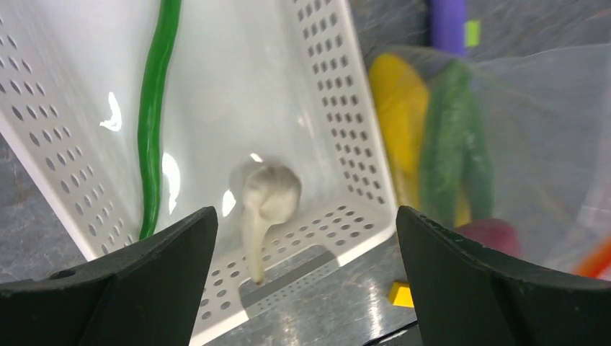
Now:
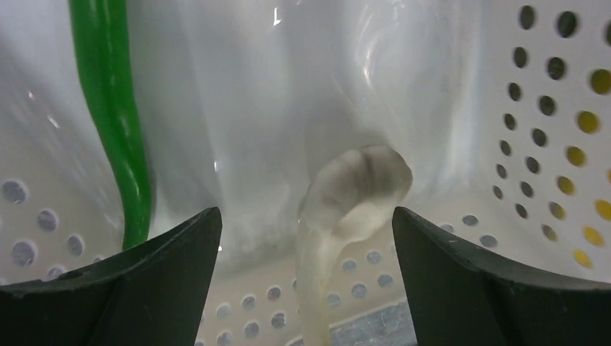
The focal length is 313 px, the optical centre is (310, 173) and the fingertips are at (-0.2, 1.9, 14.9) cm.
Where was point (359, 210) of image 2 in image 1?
[273, 200]
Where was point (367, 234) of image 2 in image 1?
[283, 219]
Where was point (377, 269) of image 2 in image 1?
[291, 239]
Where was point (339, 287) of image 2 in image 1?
[270, 251]
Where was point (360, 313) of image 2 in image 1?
[282, 260]
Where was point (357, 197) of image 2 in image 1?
[271, 193]
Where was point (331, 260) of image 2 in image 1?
[262, 231]
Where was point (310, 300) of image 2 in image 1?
[251, 249]
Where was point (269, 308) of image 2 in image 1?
[228, 271]
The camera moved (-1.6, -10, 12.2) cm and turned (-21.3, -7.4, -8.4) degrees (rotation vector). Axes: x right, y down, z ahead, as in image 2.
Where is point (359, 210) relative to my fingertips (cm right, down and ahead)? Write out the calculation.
Same point in image 1: (273, 200)
Lens distortion: small
Without the rotation = (273, 200) rotated by (21.3, 7.4, 8.4) degrees = (318, 79)
Shift in y = 79 - 210 = -131 px
Pixels from centre = 79 - 173 = -94 px
Depth = (focal length * move down - pixels from centre * move ahead) / shift = (313 * (-10) - (-94) * 12.2) / (-131) = (-3130 - (-1146.8)) / (-131) = -1983.2 / (-131) = 15.1 cm
Right of the camera = (x - centre x) * depth / focal length = (359 - 310) * 15.1 / 313 = 2.4 cm
Down from the camera = (y - centre y) * depth / focal length = (210 - 173) * 15.1 / 313 = 1.8 cm
From the fingertips = (right, down, depth) - fingertips = (2.4, 1.8, 15.1) - (-0.2, 1.9, 14.9) = (2.6, -0.1, 0.2) cm
Between the fingers? maybe
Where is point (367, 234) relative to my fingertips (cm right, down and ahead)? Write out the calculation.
Same point in image 1: (283, 219)
Lens distortion: small
Without the rotation = (283, 219) rotated by (21.3, 7.4, 8.4) degrees = (326, 100)
Shift in y = 100 - 234 = -134 px
Pixels from centre = 100 - 173 = -73 px
Depth = (focal length * move down - pixels from centre * move ahead) / shift = (313 * (-10) - (-73) * 12.2) / (-134) = (-3130 - (-890.6)) / (-134) = -2239.4 / (-134) = 16.7 cm
Right of the camera = (x - centre x) * depth / focal length = (367 - 310) * 16.7 / 313 = 3.0 cm
Down from the camera = (y - centre y) * depth / focal length = (234 - 173) * 16.7 / 313 = 3.3 cm
From the fingertips = (right, down, depth) - fingertips = (3.0, 3.3, 16.7) - (-0.2, 1.9, 14.9) = (3.2, 1.4, 1.8) cm
Between the fingers? no
